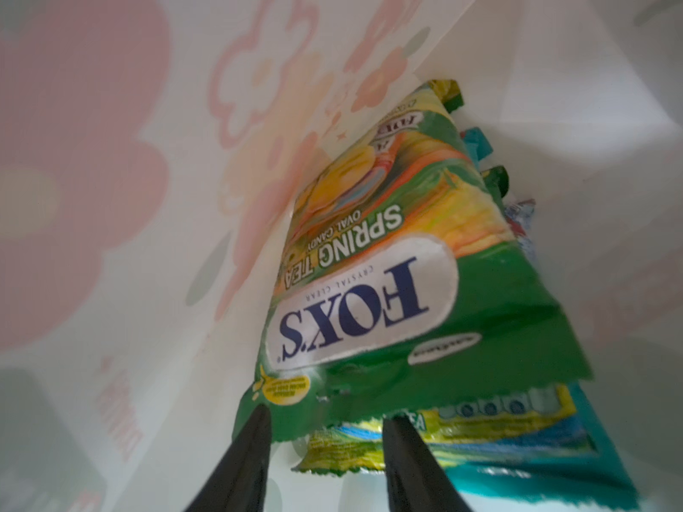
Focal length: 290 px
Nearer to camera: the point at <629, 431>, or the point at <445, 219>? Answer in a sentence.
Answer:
For the point at <629, 431> versus the point at <445, 219>, closer to the camera is the point at <445, 219>.
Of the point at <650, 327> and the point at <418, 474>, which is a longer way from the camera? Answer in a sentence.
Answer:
Checking the point at <650, 327> against the point at <418, 474>, the farther from the camera turns out to be the point at <650, 327>.
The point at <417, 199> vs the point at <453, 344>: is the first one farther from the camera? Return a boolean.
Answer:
True
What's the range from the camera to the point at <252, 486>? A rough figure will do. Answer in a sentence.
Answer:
The image puts the point at <252, 486> at a depth of 3 inches.
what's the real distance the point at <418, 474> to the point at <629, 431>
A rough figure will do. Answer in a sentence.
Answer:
A straight line from the point at <418, 474> to the point at <629, 431> would be 5 inches long.
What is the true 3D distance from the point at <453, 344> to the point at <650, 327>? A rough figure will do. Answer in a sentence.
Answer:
Measured in 3D, the distance from the point at <453, 344> to the point at <650, 327> is 5 inches.
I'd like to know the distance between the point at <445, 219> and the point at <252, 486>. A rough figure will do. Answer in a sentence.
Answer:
The estimated distance from the point at <252, 486> to the point at <445, 219> is 4 inches.
